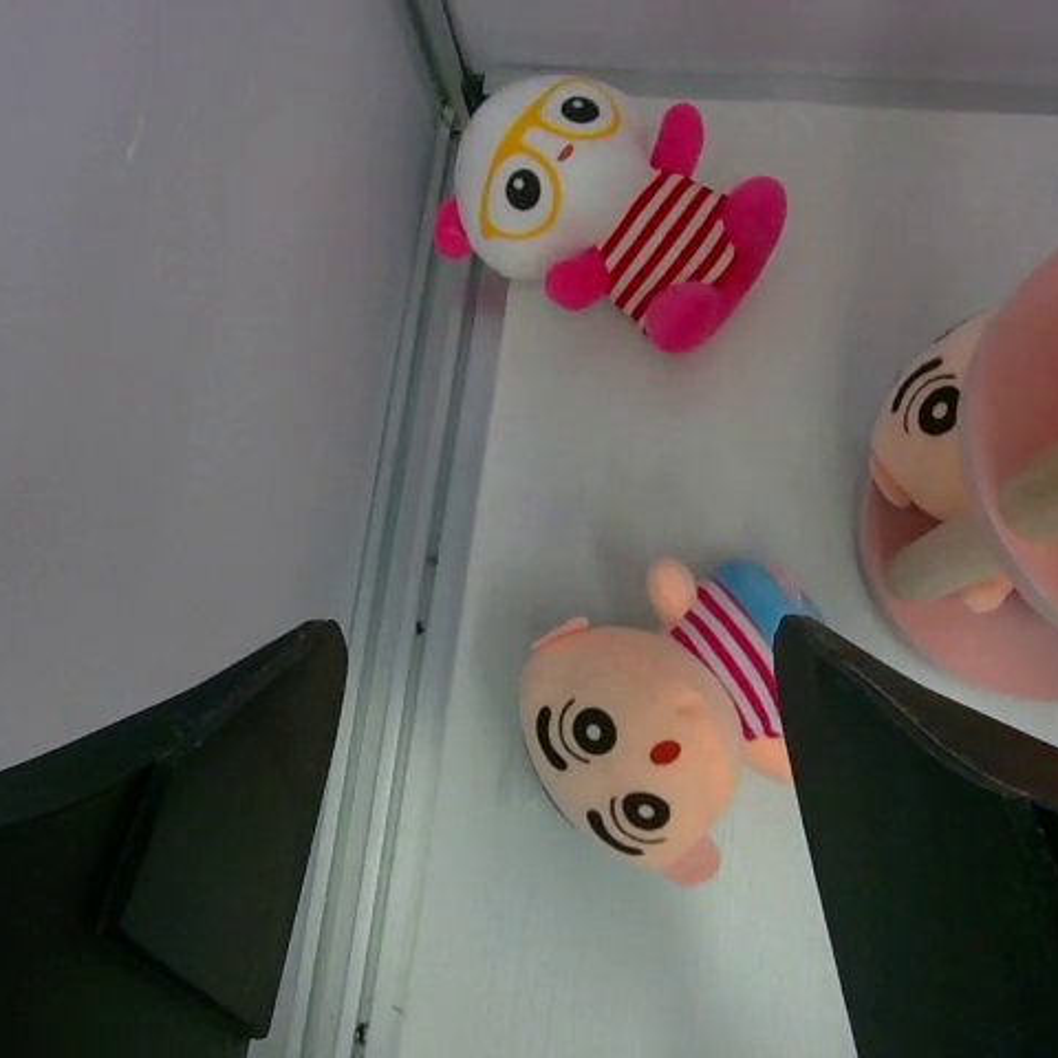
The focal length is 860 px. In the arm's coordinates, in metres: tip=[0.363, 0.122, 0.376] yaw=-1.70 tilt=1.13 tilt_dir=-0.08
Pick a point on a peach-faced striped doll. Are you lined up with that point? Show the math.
Peach-faced striped doll: at (640, 728)
Going straight down, the gripper lands at: (627, 715)
Gap right in the image ≈ 0.006 m
Gap up in the image ≈ -0.006 m
Image right, in the arm's axes = (cos(yaw), sin(yaw)) = (cos(-1.70), sin(-1.70)) = (-0.129, -0.992)
Image up, in the arm's axes = (-sin(yaw), cos(yaw)) = (0.992, -0.129)
Move = gap right × image right + gap up × image up = 0.006 × (-0.129, -0.992) + (-0.006) × (0.992, -0.129) = (-0.007, -0.005) m
New position = tip + move = (0.363, 0.122) + (-0.007, -0.005) = (0.356, 0.117) m
Length of the move = √((-0.007)² + (-0.005)²) = 0.009 m
Lined up (within 0.02 m)? 0.009 < 0.02, so yes
